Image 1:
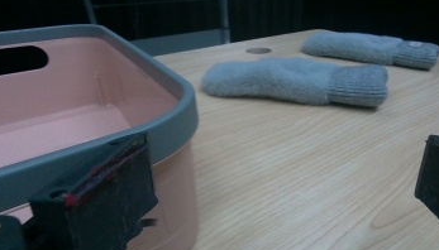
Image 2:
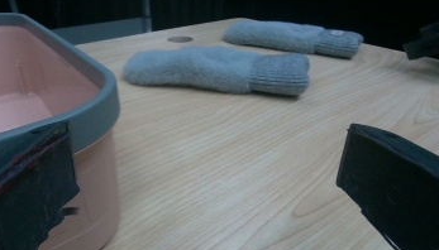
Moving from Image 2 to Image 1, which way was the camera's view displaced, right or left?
Left.
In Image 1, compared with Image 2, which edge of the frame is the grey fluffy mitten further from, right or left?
Left.
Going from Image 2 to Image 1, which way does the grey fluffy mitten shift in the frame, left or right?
Right.
